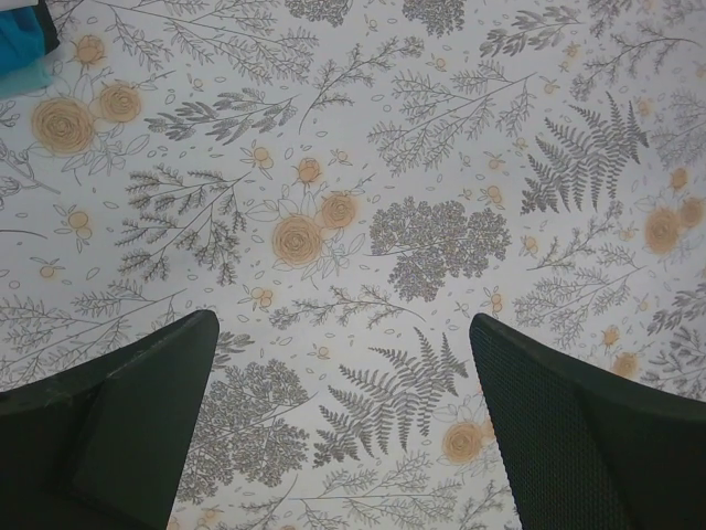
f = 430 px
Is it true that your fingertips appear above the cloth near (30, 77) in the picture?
no
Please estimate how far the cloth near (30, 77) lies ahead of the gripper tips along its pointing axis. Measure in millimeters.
approx. 202 millimeters
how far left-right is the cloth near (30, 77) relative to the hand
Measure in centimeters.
21.3 centimeters left
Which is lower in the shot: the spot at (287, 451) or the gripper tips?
the spot at (287, 451)
